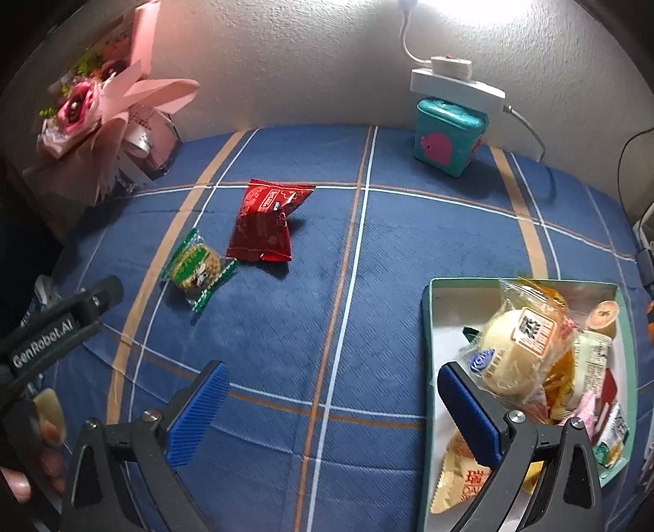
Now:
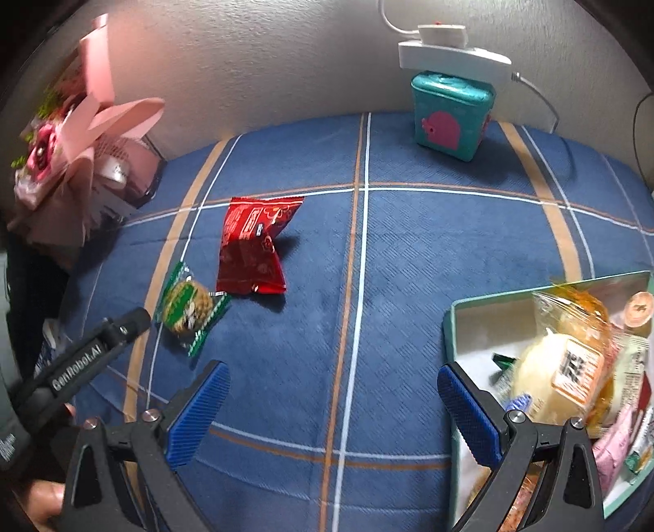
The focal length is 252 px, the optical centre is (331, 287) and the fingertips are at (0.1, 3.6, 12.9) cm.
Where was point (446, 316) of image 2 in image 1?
[424, 292]
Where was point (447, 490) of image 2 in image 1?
[422, 451]
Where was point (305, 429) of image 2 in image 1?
[296, 382]
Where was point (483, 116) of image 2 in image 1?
[474, 139]
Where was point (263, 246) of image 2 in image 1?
[278, 220]
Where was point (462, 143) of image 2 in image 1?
[453, 161]
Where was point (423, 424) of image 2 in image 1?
[401, 385]
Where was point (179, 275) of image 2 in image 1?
[191, 240]
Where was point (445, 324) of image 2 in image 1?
[424, 299]
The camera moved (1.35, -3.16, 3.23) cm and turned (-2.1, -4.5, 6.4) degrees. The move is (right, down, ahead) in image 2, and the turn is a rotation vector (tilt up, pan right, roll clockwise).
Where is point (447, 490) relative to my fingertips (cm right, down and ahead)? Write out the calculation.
Same point in image 1: (422, 451)
Lens distortion: too large to triangulate
Depth by eye ≈ 12.0 cm
Right of the camera ≈ 8.2 cm
Down from the camera ≈ 14.2 cm
Offset = (right, down, depth) − fingertips = (8.2, 14.2, 12.0) − (0.1, 3.6, 12.9) = (8.1, 10.6, -0.9) cm
Between the fingers? no
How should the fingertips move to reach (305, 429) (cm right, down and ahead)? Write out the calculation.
Same point in image 1: (296, 382)
Lens distortion: too large to triangulate
Depth by eye ≈ 16.0 cm
Right of the camera ≈ -1.8 cm
Down from the camera ≈ 10.1 cm
Offset = (right, down, depth) − fingertips = (-1.8, 10.1, 16.0) − (0.1, 3.6, 12.9) = (-1.9, 6.5, 3.1) cm
Between the fingers? no
